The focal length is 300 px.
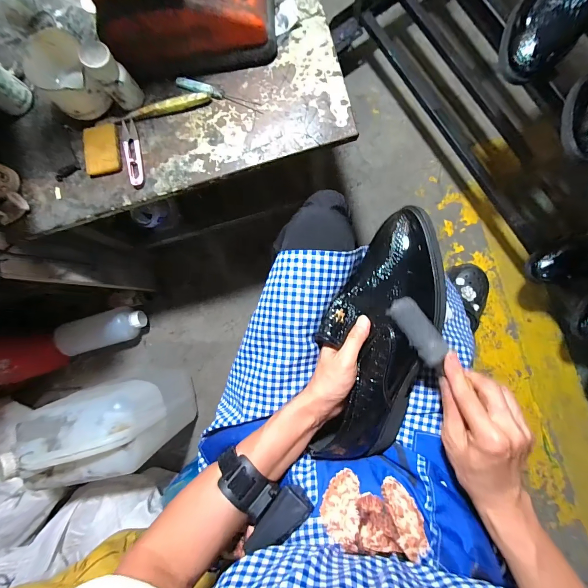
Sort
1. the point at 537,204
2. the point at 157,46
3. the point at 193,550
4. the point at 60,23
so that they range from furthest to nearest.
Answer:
the point at 537,204 > the point at 60,23 > the point at 157,46 > the point at 193,550

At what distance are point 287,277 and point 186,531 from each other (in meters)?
0.259

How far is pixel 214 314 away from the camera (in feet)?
2.676

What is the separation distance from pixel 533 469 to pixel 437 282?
753 millimetres

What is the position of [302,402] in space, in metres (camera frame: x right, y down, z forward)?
(0.009, 0.114, 0.312)

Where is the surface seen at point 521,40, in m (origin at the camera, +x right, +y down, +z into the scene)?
(0.299, -0.333, 0.388)

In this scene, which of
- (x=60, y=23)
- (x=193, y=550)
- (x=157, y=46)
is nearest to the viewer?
(x=193, y=550)

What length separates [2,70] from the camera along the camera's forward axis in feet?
1.371

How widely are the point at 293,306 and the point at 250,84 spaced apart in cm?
34.7

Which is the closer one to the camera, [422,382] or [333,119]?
[422,382]

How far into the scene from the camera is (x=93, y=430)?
0.537 metres

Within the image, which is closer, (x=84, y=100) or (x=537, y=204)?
(x=84, y=100)

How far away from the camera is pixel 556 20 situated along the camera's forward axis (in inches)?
14.63

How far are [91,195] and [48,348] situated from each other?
1.797 ft

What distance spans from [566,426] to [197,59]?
42.62 inches

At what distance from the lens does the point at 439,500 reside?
0.973ft

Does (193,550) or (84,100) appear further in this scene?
(84,100)

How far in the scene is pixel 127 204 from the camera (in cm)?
44.1

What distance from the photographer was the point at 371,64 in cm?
81.9

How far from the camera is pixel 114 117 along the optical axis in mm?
444

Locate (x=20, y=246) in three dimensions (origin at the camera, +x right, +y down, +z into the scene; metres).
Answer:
(-0.422, -0.074, 0.455)

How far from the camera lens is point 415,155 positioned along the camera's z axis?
783 mm

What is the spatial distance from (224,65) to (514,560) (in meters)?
0.653
